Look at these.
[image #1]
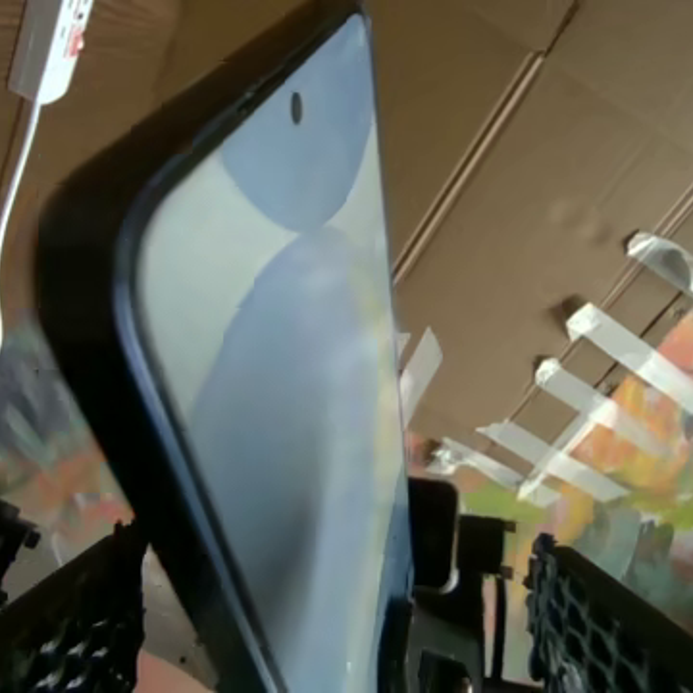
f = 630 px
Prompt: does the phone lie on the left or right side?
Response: left

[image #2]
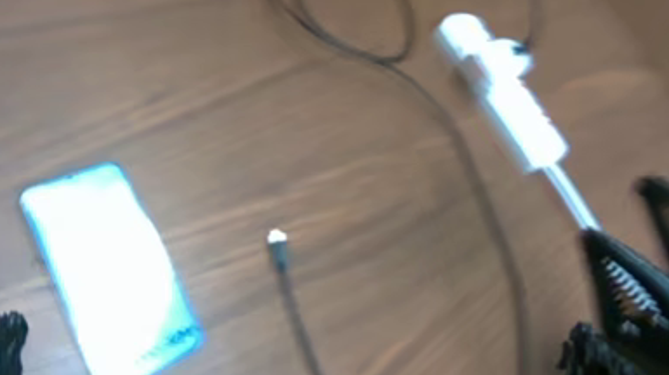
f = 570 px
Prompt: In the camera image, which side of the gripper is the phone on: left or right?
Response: left

